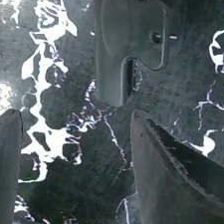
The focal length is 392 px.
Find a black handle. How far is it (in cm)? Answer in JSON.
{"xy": [133, 26], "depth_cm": 18.6}
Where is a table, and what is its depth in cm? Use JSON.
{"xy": [76, 120], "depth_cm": 24.4}
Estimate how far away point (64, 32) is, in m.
0.21
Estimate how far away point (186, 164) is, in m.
0.09
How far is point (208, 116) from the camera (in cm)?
21.2
